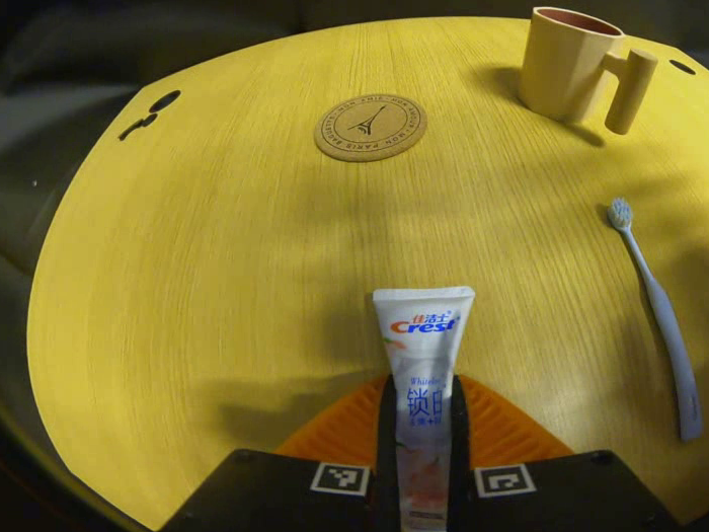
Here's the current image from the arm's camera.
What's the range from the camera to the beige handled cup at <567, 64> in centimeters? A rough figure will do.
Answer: ~15 centimeters
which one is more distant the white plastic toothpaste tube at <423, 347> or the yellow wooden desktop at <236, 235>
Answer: the yellow wooden desktop
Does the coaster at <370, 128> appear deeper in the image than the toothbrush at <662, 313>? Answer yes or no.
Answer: yes
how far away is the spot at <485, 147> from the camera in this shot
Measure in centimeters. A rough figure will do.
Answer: ~20 centimeters
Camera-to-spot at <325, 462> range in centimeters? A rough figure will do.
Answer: ~8 centimeters
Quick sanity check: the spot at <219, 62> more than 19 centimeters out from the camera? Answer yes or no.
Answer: yes
